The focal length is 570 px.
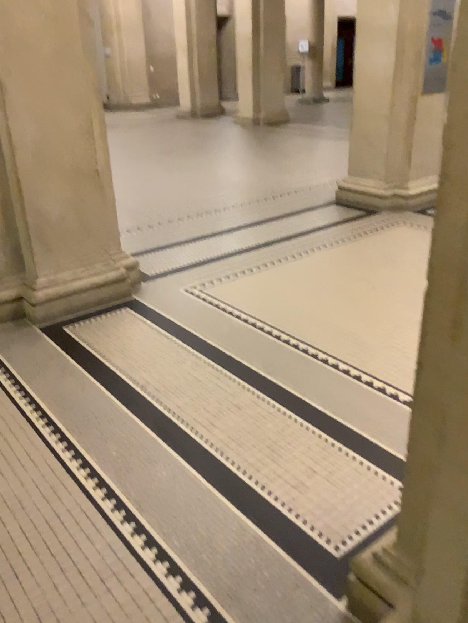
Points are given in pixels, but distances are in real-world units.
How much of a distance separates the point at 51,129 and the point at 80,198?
1.60ft

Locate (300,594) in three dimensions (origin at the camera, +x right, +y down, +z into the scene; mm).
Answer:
(218, 927, 1870)

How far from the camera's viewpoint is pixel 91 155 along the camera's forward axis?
12.5ft

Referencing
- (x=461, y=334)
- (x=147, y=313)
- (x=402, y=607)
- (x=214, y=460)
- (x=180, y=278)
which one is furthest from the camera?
(x=180, y=278)

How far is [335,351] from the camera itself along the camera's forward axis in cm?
334

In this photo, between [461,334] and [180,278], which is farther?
[180,278]

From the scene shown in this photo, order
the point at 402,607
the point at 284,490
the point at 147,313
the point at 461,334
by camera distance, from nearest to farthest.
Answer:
the point at 461,334
the point at 402,607
the point at 284,490
the point at 147,313

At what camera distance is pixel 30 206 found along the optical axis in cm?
364

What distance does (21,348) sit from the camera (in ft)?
11.5

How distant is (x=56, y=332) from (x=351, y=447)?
6.85 ft

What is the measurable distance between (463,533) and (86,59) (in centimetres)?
347

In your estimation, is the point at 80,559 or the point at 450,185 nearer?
the point at 450,185

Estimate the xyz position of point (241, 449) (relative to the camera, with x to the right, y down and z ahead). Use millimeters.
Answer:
(34, 622, 2550)

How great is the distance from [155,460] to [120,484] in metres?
0.20

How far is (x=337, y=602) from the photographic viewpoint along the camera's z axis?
1.85 m

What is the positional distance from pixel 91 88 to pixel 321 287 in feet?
6.93

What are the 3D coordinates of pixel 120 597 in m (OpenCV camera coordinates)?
(-0.37, 0.94, 1.89)

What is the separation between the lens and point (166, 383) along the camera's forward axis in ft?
10.1

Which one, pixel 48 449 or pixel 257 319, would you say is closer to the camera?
pixel 48 449

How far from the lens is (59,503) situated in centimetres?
229

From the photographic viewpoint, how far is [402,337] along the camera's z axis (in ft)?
11.4

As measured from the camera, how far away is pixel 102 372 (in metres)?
3.19

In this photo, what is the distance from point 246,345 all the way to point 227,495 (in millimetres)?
1263
